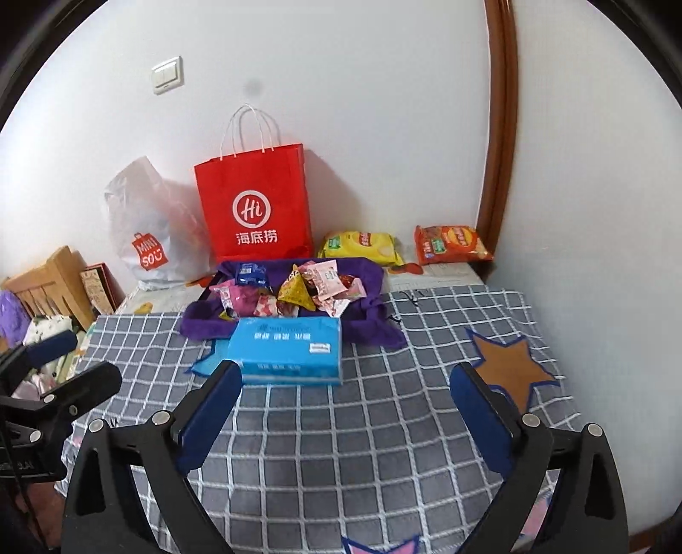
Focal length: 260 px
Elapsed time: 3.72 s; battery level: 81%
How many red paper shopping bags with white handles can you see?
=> There is one red paper shopping bag with white handles.
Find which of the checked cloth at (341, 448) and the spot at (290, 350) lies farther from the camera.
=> Between the spot at (290, 350) and the checked cloth at (341, 448), the one that lies farther from the camera is the spot at (290, 350).
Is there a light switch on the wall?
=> Yes, there is.
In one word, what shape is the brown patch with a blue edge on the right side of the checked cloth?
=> Star
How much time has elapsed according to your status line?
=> The elapsed time is 3.72 s.
